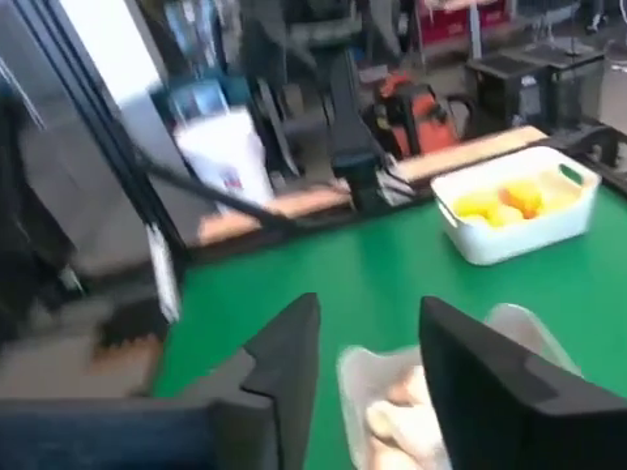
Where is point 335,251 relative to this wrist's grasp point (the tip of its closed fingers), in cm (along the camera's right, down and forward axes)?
(2.2, 0.9, 61.3)

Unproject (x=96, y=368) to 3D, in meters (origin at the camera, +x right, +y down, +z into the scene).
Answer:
(-0.328, 0.203, 0.650)

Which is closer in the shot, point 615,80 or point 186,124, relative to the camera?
point 186,124

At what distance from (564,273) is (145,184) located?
636 millimetres

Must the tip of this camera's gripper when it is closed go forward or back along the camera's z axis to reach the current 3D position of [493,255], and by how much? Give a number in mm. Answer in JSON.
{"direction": "forward", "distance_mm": 470}

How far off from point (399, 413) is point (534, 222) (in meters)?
0.320

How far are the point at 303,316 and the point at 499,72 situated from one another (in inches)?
94.17

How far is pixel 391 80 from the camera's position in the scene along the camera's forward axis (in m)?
2.224

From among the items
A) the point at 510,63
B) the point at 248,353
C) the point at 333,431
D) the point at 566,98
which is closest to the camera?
the point at 248,353

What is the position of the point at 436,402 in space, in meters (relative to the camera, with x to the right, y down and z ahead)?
(0.027, 0.037, 0.091)

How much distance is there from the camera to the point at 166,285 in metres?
0.721

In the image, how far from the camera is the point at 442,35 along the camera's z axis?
132.13 inches

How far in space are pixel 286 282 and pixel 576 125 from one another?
2068mm

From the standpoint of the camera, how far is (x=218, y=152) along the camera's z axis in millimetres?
2445

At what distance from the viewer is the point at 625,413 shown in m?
0.041

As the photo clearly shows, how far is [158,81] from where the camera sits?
2.598 metres

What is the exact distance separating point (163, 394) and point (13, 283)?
414 millimetres

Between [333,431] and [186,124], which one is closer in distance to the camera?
[333,431]

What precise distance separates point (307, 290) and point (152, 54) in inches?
111.08

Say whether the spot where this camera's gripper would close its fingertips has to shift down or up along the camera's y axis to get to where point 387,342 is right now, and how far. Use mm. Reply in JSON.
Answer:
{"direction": "down", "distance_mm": 116}

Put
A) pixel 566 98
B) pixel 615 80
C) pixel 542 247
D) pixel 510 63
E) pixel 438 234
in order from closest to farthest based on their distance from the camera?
pixel 542 247 < pixel 438 234 < pixel 566 98 < pixel 510 63 < pixel 615 80

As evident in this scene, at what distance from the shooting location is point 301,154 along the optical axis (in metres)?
2.970

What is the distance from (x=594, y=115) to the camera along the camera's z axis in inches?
82.08

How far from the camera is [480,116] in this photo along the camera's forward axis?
236.8cm

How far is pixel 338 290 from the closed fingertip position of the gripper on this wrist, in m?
0.533

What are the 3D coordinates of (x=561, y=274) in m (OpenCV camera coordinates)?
(0.322, 0.052, 0.535)

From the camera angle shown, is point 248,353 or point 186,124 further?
point 186,124
